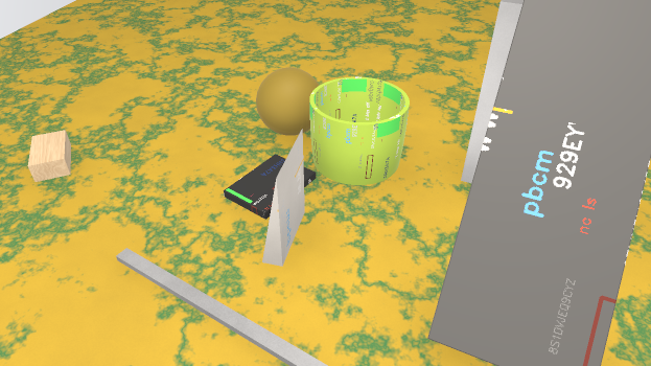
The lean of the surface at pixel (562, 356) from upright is 46 degrees.
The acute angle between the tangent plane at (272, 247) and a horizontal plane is 90 degrees.
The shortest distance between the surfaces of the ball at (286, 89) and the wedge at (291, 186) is 7.6cm.
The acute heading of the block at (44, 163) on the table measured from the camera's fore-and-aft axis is 23 degrees.
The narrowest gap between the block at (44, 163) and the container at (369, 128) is 18.7cm.
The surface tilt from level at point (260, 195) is 0 degrees.
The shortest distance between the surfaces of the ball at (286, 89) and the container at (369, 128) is 0.4cm.
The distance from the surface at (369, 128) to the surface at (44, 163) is 24.2cm.
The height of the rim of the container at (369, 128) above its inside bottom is 5.2cm.
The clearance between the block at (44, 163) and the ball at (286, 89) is 15.1cm.
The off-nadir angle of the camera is 51 degrees.
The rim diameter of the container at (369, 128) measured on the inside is 6.7cm.
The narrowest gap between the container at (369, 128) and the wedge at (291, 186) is 3.9cm.
